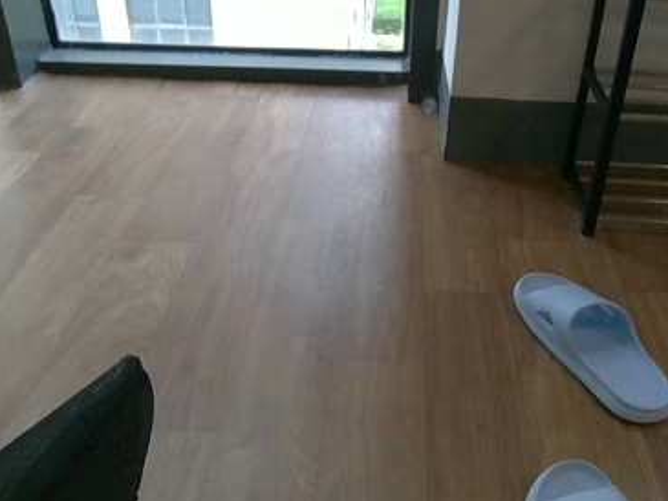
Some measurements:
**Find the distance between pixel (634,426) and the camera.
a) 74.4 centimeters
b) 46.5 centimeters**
a

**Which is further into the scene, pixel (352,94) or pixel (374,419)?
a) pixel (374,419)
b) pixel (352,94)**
b

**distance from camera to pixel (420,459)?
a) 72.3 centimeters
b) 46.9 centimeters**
a

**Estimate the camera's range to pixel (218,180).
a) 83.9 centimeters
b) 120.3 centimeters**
b

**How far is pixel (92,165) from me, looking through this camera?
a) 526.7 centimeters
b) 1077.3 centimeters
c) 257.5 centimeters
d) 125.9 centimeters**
d

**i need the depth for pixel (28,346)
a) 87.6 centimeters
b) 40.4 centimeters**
a

